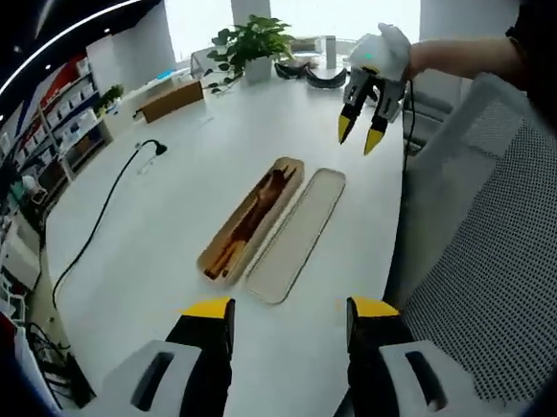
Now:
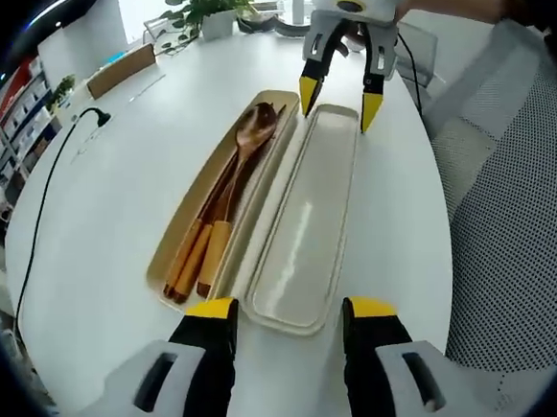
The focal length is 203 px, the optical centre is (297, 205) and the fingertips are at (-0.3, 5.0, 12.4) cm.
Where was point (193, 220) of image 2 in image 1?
[227, 236]
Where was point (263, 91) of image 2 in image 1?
[282, 156]
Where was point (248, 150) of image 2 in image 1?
[263, 202]
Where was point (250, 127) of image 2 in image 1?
[267, 187]
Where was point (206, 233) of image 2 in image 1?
[233, 246]
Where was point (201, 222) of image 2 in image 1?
[231, 240]
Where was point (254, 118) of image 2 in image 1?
[270, 182]
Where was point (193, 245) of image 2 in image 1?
[224, 250]
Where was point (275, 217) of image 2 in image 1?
[270, 241]
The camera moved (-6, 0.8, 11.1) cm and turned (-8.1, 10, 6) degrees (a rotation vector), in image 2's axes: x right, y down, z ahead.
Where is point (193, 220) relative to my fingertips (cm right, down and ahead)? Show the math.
Match in image 1: (227, 236)
Lens distortion: small
With the camera's turn undone = (227, 236) rotated by (8.1, -10, -6) degrees = (188, 218)
Shift in x = 188 - 193 = -5 px, too small to triangulate
Estimated depth ≈ 14.1 cm
Right of the camera ≈ -8.0 cm
Down from the camera ≈ 1.1 cm
From the fingertips = (right, down, depth) - fingertips = (-8.0, 1.1, 14.1) - (-0.3, 5.0, 12.4) = (-7.7, -3.9, 1.7) cm
If I closed now, would that point be between the fingertips? no
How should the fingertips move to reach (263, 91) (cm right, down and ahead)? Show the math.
Match in image 1: (282, 156)
Lens distortion: too large to triangulate
Estimated depth ≈ 21.3 cm
Right of the camera ≈ -4.1 cm
Down from the camera ≈ -13.7 cm
From the fingertips = (right, down, depth) - fingertips = (-4.1, -13.7, 21.3) - (-0.3, 5.0, 12.4) = (-3.8, -18.7, 8.9) cm
If I closed now, would that point be between the fingertips? no
